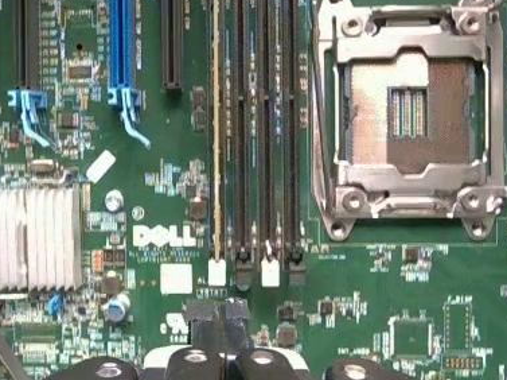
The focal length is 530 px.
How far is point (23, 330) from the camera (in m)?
0.230
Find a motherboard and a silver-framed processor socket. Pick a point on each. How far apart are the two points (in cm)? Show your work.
Motherboard: pixel (155, 196), depth ≈ 22.4 cm
Silver-framed processor socket: pixel (412, 109), depth ≈ 21.3 cm
Offset in the image plane ≈ 11.0 cm
Depth offset = 22.4 − 21.3 = 1.1 cm
Total distance = √(offset in the image plane² + depth offset²) = √(11.0² + 1.1²) = 11.1 cm
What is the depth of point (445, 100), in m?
0.212
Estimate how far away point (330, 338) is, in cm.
22.0
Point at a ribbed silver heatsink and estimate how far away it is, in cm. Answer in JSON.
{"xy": [26, 237], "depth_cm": 22.2}
